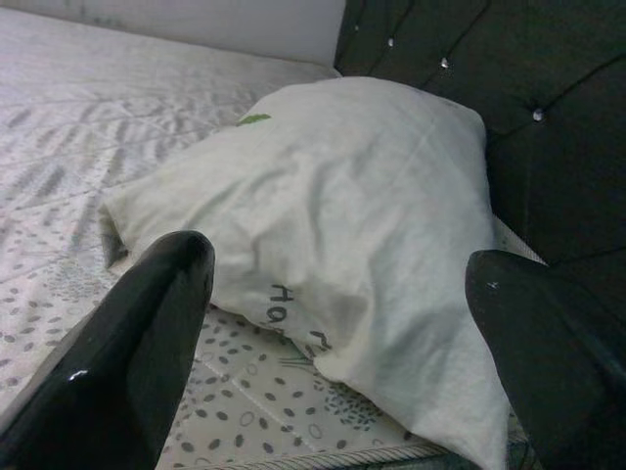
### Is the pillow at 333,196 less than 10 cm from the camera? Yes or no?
no

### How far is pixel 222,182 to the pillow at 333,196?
9.1 cm

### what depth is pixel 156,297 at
6.9 cm

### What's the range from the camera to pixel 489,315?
9.2 cm

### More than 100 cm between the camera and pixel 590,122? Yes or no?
no

